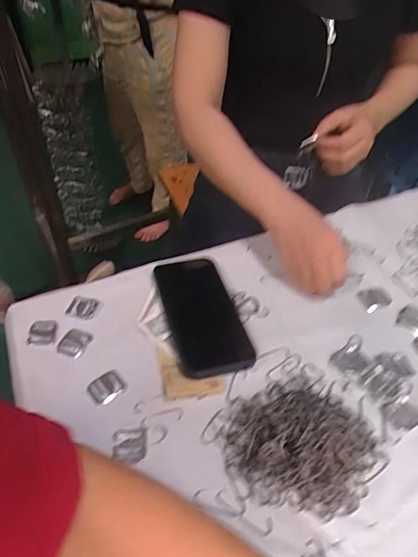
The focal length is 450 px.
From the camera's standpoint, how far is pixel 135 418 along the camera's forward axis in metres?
0.426

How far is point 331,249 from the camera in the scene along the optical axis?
1.624 ft

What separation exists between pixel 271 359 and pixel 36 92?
4.112 ft

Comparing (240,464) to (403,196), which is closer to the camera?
(240,464)

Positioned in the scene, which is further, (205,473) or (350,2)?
(350,2)

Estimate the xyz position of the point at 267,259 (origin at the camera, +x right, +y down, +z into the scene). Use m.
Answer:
(0.077, -0.025, 0.593)

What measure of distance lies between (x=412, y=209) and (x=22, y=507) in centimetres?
64.7

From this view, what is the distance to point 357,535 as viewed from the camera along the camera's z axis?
356 mm

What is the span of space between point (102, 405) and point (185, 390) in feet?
0.271

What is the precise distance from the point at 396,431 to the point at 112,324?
0.313 metres

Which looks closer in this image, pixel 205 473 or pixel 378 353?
pixel 205 473

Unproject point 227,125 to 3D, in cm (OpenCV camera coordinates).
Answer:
(3.2, -26.6, 77.7)

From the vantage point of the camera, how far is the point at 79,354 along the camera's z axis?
1.556 feet

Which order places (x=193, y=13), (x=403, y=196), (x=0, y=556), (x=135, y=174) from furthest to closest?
(x=135, y=174) → (x=403, y=196) → (x=193, y=13) → (x=0, y=556)

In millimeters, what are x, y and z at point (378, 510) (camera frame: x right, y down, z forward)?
(140, 193, 370)

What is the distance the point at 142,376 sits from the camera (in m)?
0.452

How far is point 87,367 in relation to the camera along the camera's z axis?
0.462m

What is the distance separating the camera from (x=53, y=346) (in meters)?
0.475

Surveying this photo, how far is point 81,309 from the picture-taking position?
0.518 m

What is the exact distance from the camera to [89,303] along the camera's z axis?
1.703 feet

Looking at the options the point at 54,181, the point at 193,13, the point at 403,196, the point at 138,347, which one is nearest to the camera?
the point at 138,347

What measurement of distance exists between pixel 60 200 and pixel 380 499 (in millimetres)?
1550

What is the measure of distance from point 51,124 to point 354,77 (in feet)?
3.501
